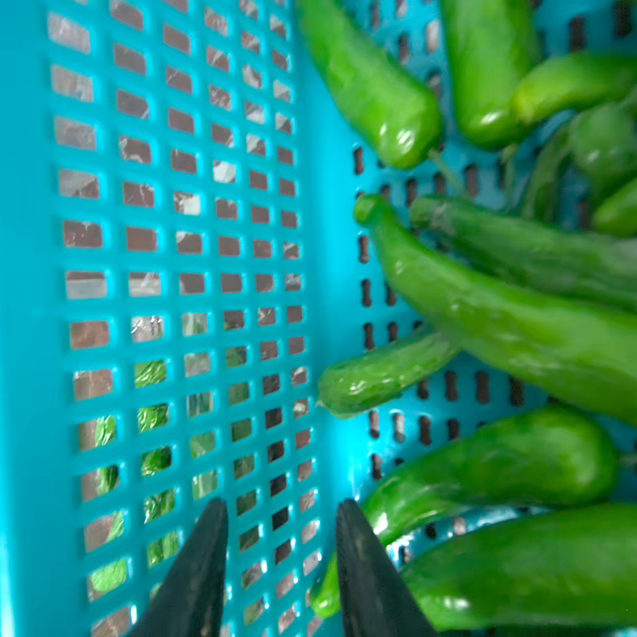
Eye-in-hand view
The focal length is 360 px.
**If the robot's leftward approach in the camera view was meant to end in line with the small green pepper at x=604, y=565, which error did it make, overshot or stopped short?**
overshot

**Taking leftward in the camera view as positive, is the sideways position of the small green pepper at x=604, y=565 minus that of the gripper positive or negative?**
negative

